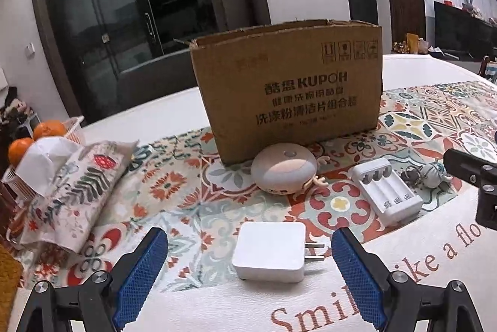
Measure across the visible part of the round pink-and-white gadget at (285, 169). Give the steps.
Real span ~ 6.8 cm
Endpoints: (251, 169), (317, 169)
Span in pixels = 317 - 251 = 66 px
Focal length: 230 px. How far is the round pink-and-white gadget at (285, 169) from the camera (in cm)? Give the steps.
Distance from the camera = focal length * real span / span in pixels = 230 * 6.8 / 66 = 23.7 cm
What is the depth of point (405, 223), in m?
0.174
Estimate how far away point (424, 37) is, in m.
2.016
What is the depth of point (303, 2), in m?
1.180
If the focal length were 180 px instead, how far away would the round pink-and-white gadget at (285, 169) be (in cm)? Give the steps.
Distance from the camera = focal length * real span / span in pixels = 180 * 6.8 / 66 = 18.5 cm
